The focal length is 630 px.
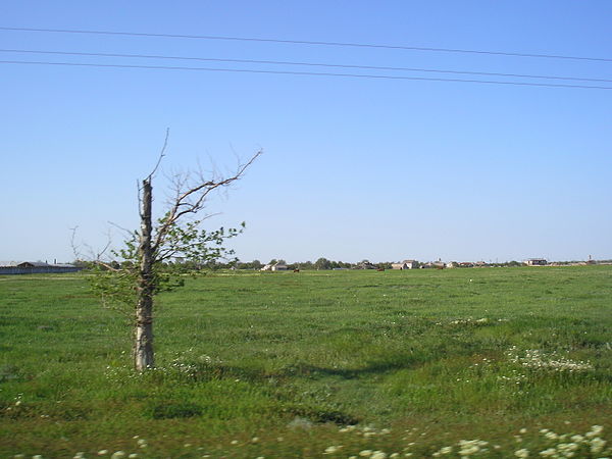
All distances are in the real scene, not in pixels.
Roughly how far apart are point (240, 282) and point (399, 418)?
167ft

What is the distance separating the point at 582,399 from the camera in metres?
11.3

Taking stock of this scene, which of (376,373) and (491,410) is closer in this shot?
(491,410)

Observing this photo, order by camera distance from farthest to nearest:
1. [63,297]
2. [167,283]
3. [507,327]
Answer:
[63,297] > [507,327] > [167,283]

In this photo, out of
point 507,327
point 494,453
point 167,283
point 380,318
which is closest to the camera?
point 494,453

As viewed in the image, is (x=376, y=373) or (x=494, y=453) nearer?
(x=494, y=453)

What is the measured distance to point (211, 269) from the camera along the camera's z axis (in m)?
14.0

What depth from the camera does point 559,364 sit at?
12773mm

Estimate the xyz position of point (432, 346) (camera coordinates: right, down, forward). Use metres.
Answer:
(3.19, 2.94, 15.86)

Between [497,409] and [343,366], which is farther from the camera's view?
[343,366]

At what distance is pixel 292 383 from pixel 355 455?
5.71m

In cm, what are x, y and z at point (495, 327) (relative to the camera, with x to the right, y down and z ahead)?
(555, 289, 1850)

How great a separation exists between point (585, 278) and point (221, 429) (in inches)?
1954

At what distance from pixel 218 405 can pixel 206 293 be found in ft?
104

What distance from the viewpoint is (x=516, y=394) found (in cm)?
1150

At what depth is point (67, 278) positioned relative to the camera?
243 feet

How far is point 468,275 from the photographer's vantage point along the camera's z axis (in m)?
65.8

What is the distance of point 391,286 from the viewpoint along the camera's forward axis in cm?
4984

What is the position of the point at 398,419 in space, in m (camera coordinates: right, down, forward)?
(1.52, 3.13, 10.38)

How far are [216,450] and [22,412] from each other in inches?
170

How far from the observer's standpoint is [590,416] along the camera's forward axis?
9570 millimetres

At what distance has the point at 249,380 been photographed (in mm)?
12711

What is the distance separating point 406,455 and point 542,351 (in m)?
9.19
